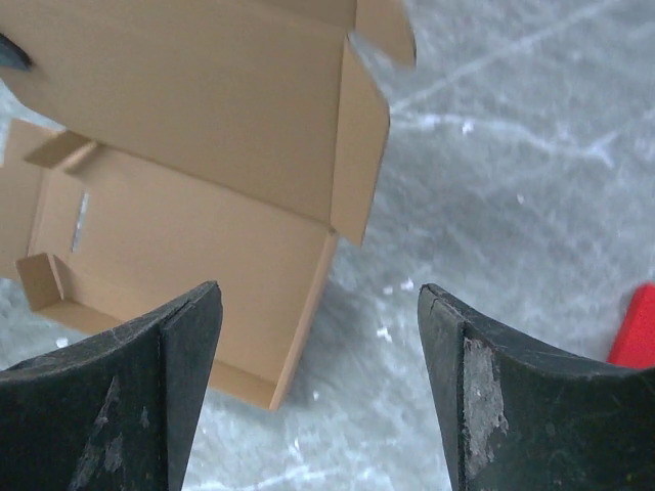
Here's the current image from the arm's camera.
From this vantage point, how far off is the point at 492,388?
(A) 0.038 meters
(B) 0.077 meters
(B)
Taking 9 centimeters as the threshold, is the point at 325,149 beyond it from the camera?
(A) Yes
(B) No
(A)
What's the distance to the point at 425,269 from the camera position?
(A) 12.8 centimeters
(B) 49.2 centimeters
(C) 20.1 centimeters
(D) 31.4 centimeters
(D)
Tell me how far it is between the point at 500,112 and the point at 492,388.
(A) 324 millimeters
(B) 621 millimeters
(A)
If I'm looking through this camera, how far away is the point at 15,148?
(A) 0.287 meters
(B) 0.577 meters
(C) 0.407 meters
(A)
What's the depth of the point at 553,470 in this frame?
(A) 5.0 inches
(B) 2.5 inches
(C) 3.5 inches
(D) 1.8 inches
(B)
